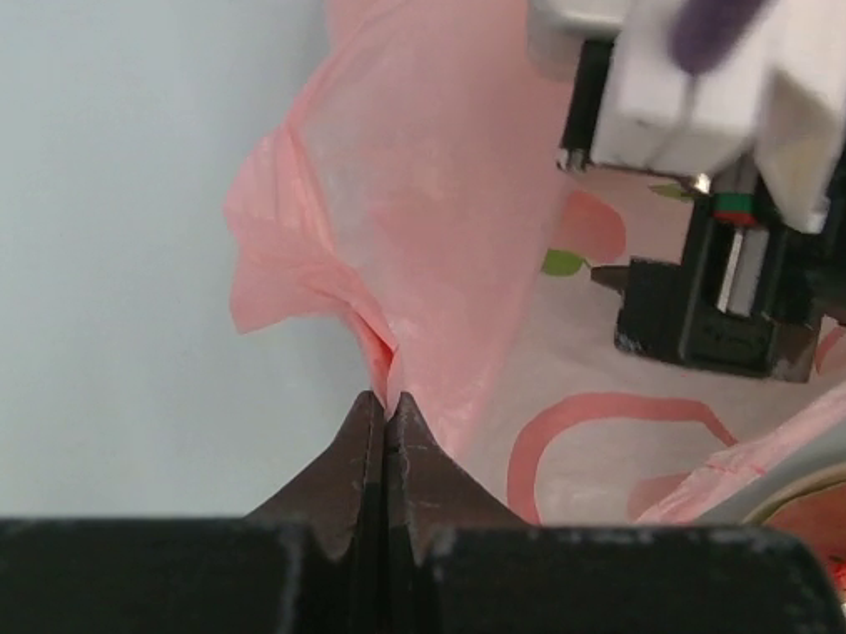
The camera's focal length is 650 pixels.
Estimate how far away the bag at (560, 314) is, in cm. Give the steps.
Real size ≈ 30.0 cm
Edge pixels: (327, 60), (727, 496)
Size in the image = √((727 − 327)² + (496 − 60)²) = 592 px
Distance from the camera = focal length × real size ÷ size in the image = 650 × 30.0 ÷ 592 = 32.9 cm
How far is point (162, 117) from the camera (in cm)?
38.6
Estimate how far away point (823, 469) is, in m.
0.29
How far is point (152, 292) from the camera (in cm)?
37.0
